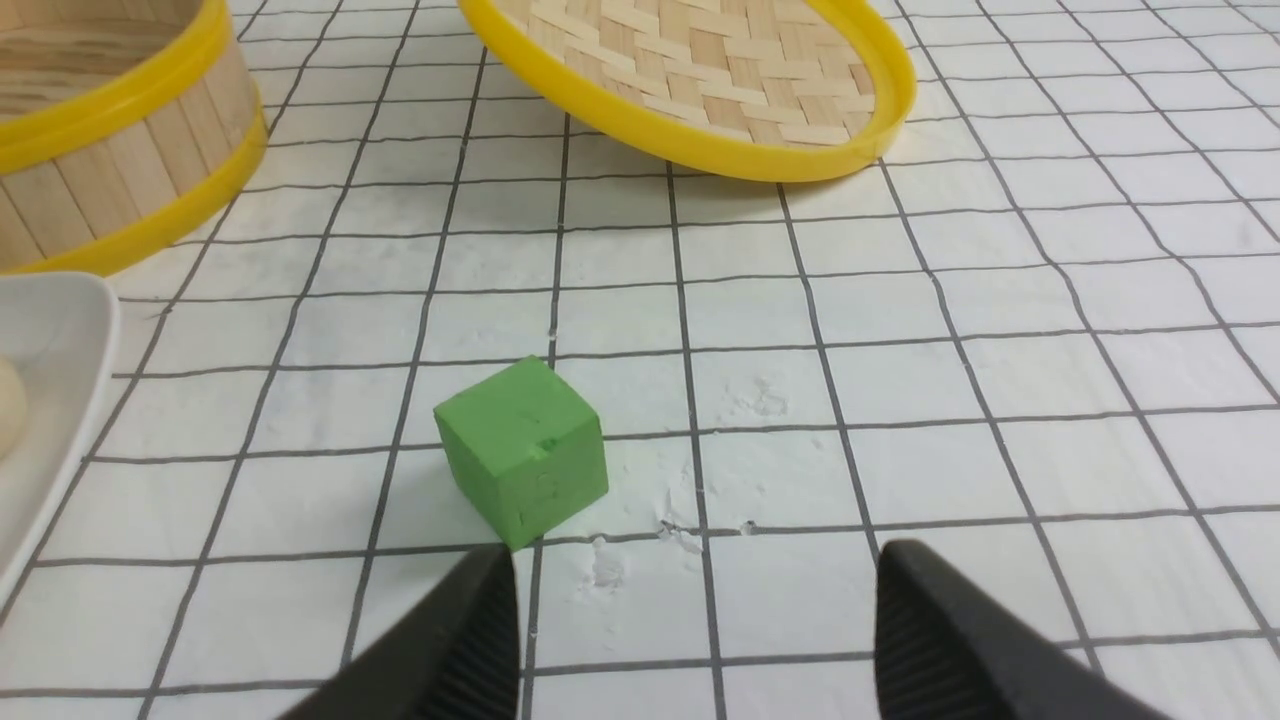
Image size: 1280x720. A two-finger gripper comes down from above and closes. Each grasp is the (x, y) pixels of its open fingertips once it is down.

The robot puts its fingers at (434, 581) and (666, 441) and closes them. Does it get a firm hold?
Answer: Yes

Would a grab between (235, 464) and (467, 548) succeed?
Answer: No

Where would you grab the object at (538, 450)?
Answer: [[443, 525], [605, 427]]

